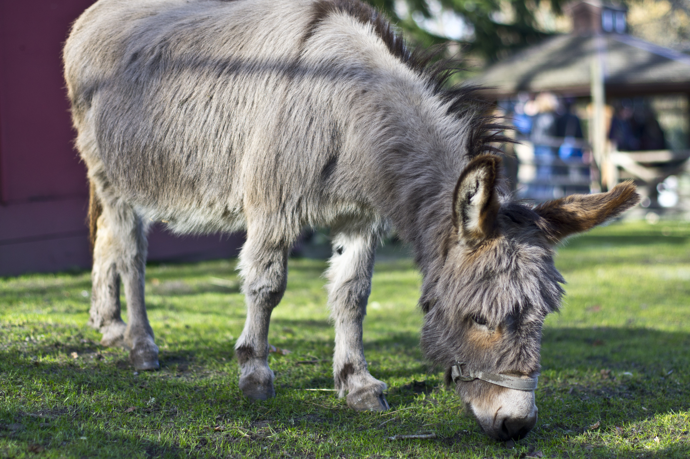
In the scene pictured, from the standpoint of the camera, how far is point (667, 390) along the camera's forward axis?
11.3ft

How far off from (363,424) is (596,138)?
13.2 metres

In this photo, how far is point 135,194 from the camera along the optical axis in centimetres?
372

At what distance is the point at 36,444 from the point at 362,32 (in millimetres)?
2621

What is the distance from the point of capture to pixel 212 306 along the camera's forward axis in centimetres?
546

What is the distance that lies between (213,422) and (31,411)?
0.87 m

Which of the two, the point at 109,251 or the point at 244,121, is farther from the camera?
the point at 109,251

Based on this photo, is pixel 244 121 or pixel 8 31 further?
pixel 8 31

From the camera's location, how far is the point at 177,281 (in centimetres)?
659

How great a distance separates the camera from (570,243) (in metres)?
10.3

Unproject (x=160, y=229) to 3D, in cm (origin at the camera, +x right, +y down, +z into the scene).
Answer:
(-257, 0, 758)

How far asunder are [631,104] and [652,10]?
1965 cm

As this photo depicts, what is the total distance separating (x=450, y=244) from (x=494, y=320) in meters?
0.41

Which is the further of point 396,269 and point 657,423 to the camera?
point 396,269

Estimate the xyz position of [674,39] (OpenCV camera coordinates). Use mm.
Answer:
(19174, -11062, 31625)

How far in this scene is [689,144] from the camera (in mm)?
18281

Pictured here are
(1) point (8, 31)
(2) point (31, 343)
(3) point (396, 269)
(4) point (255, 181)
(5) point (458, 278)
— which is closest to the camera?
(5) point (458, 278)

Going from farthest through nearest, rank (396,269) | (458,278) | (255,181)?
(396,269) > (255,181) > (458,278)

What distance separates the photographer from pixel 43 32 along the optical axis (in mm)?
6391

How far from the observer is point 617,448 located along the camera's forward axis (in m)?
2.66

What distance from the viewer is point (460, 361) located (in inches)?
101

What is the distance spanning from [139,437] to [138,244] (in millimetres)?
1751

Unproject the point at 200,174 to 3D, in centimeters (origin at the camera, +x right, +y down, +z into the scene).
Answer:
(-89, -34, 333)
